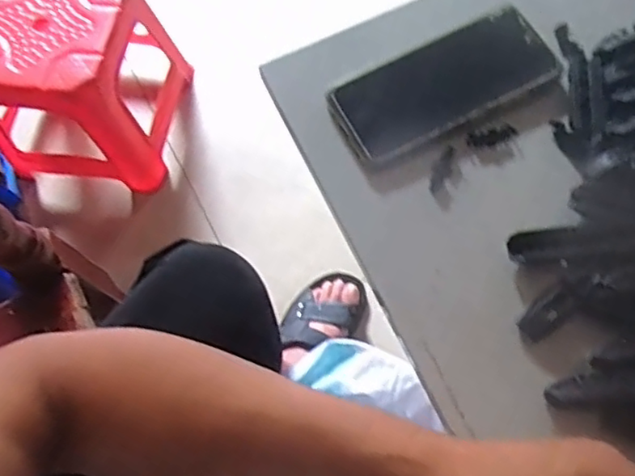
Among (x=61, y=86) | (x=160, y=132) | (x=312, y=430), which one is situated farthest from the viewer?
(x=160, y=132)

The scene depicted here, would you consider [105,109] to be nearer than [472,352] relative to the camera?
No

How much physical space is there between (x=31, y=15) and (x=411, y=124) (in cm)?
70.6

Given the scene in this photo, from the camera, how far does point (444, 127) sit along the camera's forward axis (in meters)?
0.441

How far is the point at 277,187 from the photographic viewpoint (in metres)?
1.044

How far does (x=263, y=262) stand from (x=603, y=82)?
664 millimetres

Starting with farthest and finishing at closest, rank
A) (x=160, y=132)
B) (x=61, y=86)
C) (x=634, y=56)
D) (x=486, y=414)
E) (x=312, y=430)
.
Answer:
1. (x=160, y=132)
2. (x=61, y=86)
3. (x=634, y=56)
4. (x=486, y=414)
5. (x=312, y=430)

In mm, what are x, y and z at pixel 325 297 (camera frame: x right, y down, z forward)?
(13, 91, 930)

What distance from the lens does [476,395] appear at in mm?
383

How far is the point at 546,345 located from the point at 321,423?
15.8cm

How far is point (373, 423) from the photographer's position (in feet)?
1.034

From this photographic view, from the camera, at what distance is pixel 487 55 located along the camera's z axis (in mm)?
459

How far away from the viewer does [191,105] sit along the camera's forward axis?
109.3 cm

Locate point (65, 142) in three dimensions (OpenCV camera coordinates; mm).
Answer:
(-449, -170, 1123)

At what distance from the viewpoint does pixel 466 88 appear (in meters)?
0.453

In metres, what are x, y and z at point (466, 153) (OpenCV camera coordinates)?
(0.107, -0.060, 0.440)

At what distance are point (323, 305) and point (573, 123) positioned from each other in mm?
549

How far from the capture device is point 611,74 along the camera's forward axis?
44.1 cm

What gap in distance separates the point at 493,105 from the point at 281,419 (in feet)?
0.888

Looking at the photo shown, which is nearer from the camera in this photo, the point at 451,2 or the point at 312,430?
the point at 312,430

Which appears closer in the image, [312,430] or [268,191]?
[312,430]

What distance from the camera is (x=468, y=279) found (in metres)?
0.412

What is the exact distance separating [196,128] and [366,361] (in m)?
0.659
